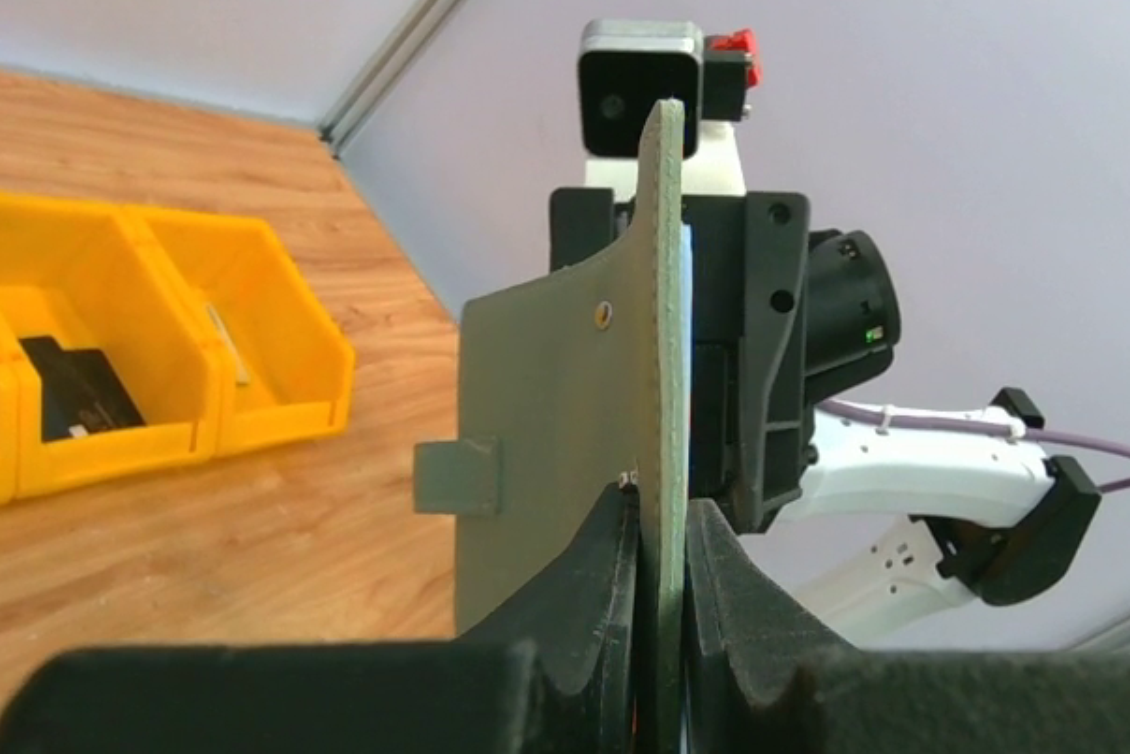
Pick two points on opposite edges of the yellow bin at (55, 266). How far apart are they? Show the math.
Real span ~ 18.2 cm
Opposite edges: (33, 199), (133, 471)
Span in pixels = sqrt((133 - 33)**2 + (471 - 199)**2) = 290 px
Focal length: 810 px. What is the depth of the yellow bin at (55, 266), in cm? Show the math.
Depth = focal length * real span / span in pixels = 810 * 18.2 / 290 = 50.8 cm
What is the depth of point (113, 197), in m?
0.649
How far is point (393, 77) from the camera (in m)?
0.987
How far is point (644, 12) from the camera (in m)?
0.879
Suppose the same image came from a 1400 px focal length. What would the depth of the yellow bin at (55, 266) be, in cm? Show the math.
Depth = focal length * real span / span in pixels = 1400 * 18.2 / 290 = 87.9 cm
